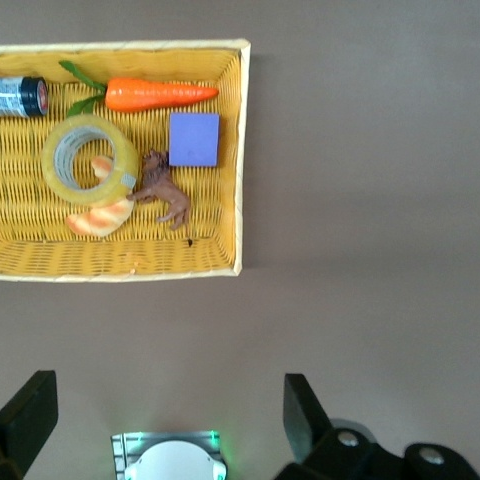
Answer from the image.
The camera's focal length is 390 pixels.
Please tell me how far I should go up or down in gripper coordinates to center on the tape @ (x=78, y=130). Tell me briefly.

Move the gripper 16.1 centimeters up.

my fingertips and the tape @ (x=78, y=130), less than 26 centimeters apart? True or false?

false

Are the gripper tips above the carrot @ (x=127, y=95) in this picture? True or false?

False.

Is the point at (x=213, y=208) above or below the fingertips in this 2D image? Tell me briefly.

The point at (x=213, y=208) appears above the fingertips in the 2D image.

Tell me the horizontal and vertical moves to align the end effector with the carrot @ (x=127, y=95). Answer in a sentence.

Lining up the fingers on the carrot @ (x=127, y=95) means moving them 7.6 centimeters left and 20.4 centimeters up.

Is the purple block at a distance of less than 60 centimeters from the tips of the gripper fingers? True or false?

true

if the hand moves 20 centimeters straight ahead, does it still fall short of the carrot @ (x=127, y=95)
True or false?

true

